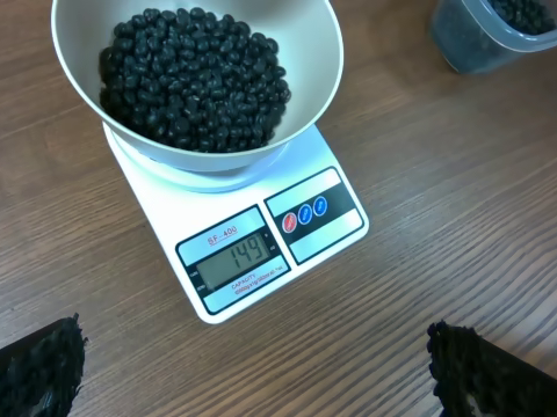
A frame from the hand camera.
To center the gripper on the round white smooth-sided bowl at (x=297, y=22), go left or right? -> Right
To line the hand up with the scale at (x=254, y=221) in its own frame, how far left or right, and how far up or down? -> Left: 9 mm / down: 58 mm
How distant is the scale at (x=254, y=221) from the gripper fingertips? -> About 182 mm
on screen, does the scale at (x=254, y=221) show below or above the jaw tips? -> Above
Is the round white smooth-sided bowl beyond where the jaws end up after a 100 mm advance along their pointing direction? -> Yes
